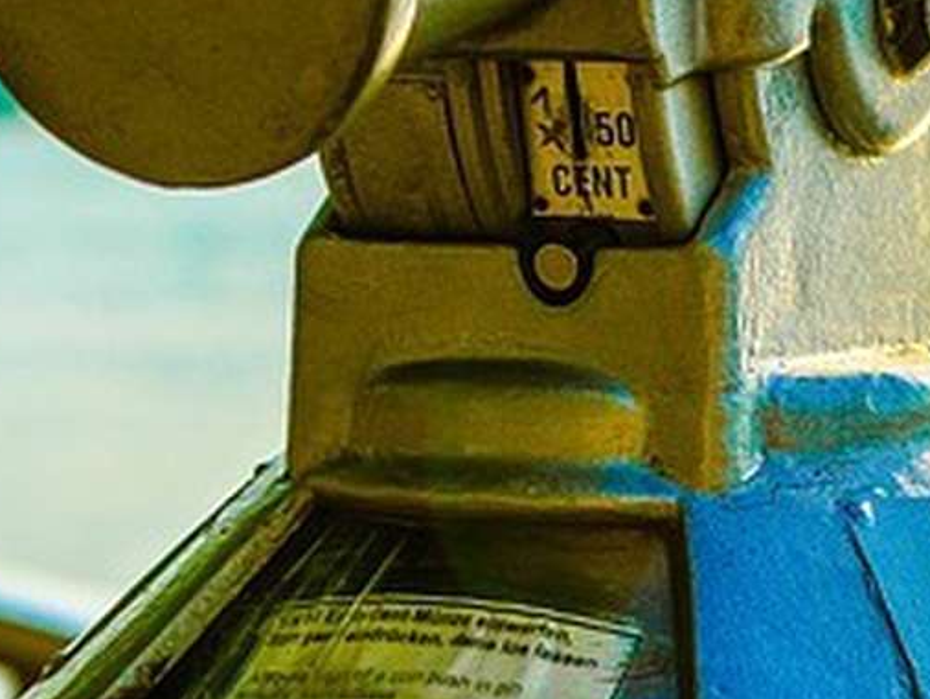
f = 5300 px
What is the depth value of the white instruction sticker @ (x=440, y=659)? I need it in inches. Approximately 60.1 in
